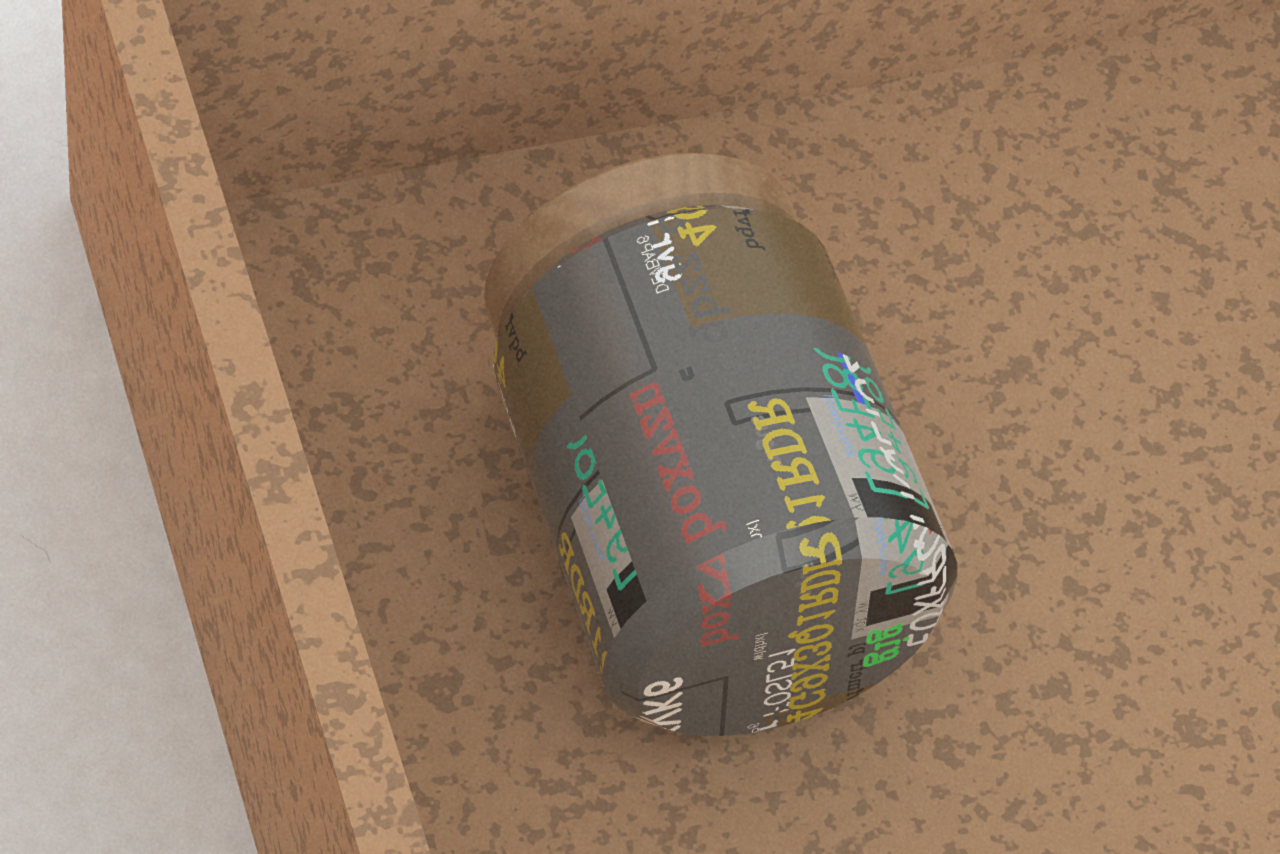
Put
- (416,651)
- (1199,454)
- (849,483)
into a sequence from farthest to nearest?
(1199,454) → (416,651) → (849,483)

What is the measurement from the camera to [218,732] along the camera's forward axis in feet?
2.602

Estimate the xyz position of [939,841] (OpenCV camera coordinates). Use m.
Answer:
(0.065, 0.090, 0.793)

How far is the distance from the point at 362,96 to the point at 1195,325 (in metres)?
0.207

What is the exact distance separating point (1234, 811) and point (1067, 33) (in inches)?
8.59

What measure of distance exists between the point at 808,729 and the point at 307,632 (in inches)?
6.66

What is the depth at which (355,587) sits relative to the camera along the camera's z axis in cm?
81.4

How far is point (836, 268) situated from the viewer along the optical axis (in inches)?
34.59

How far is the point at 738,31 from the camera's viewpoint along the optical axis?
2.880 ft

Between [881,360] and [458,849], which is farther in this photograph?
[881,360]

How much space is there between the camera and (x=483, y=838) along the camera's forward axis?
0.782 metres

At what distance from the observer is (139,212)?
0.758 m

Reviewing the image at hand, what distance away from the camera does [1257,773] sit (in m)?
0.810

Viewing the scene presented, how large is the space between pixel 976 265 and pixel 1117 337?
0.125ft

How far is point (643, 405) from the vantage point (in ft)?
2.497

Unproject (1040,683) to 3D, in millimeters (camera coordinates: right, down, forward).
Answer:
(89, 57, 818)

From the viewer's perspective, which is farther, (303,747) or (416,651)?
(416,651)
